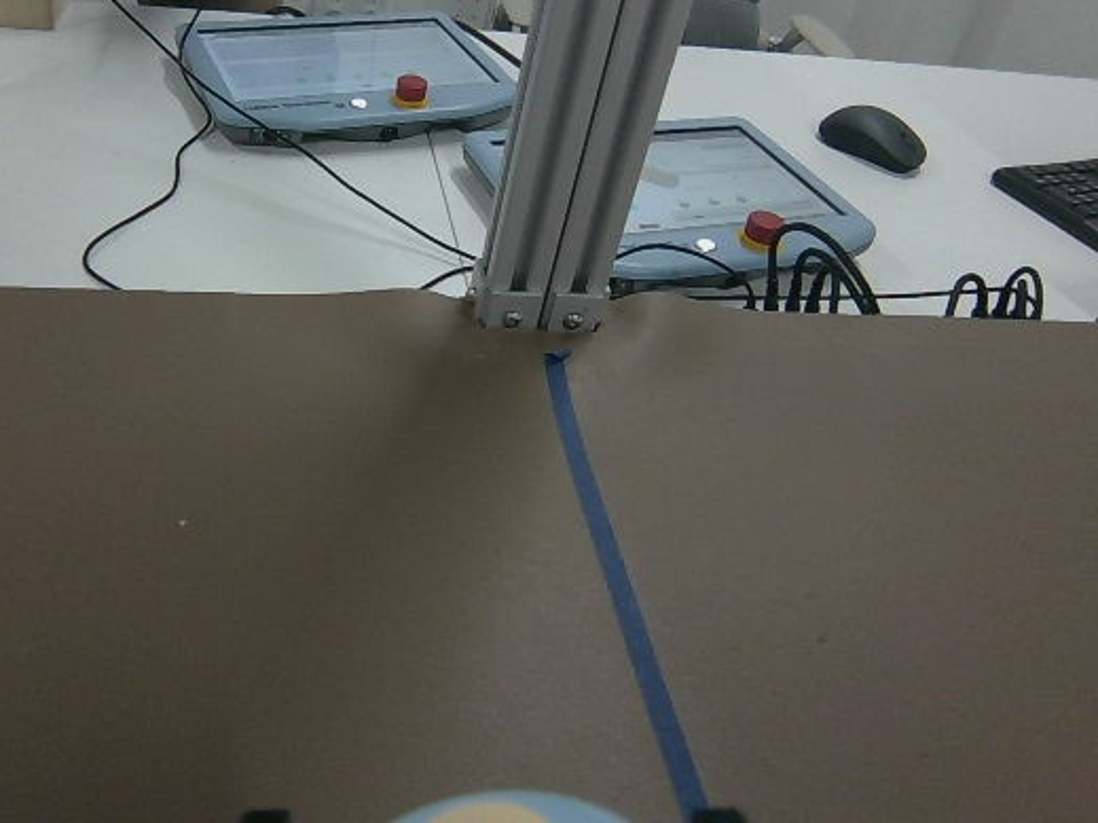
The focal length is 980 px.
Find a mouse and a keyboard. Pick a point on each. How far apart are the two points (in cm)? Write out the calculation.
Mouse: at (870, 134), depth ≈ 93.3 cm
Keyboard: at (1058, 193), depth ≈ 91.8 cm
Difference across the image ≈ 18.0 cm
Depth difference = 93.3 - 91.8 = 1.5 cm
Total distance = √(difference across the image² + depth difference²) = √(18.0² + 1.5²) = 18.1 cm
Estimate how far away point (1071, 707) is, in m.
0.35
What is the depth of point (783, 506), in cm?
41.9
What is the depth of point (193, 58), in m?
0.88
